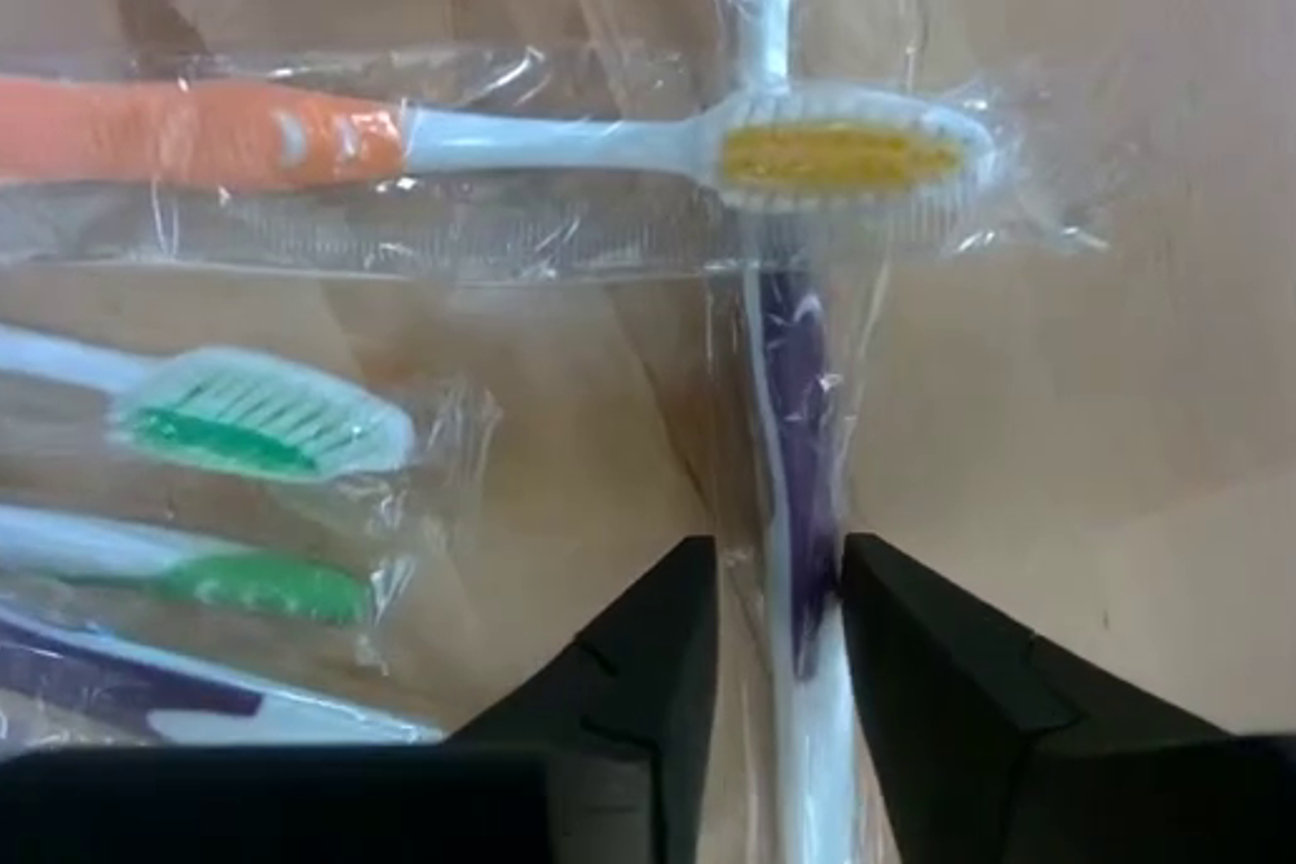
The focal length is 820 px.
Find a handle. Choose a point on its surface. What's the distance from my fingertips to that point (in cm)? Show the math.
Where the fingertips would meet: at (799, 581), depth ≈ 10.9 cm
Handle: at (217, 134), depth ≈ 9.3 cm
Forward = object depth - fingertip depth = 9.3 - 10.9 = -1.6 cm
Right of the fingertips ≈ -6.8 cm
Down from the fingertips ≈ -5.4 cm
Total distance = sqrt(forward^2 + right^2 + down^2) = sqrt((-1.6)^2 + (-6.8)^2 + (-5.4)^2) = 8.8 cm
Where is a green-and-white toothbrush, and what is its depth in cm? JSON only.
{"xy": [234, 410], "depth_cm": 9.9}
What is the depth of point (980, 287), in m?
0.106
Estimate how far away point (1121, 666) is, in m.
0.122
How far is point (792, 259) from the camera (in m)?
0.099
